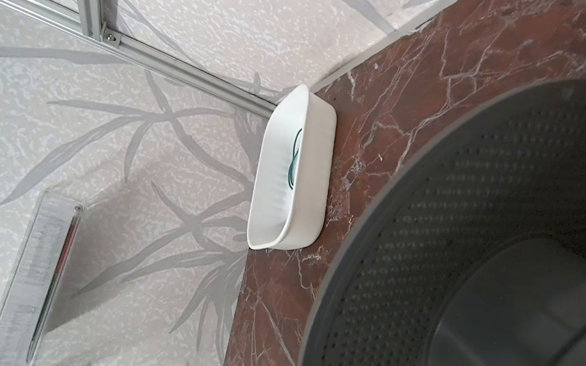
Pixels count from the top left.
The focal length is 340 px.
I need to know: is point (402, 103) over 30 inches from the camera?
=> nope
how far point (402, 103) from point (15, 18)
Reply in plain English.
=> The actual distance between point (402, 103) and point (15, 18) is close to 27.7 inches.
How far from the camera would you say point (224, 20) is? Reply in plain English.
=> Point (224, 20) lies at roughly 23.9 inches from the camera.
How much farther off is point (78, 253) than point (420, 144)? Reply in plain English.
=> In this image, point (78, 253) is behind point (420, 144) by roughly 11.8 inches.
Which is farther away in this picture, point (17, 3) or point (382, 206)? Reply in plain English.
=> Measured from the camera, the farther of point (17, 3) and point (382, 206) is point (17, 3).
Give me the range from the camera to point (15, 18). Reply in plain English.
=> Point (15, 18) lies at roughly 26.3 inches from the camera.
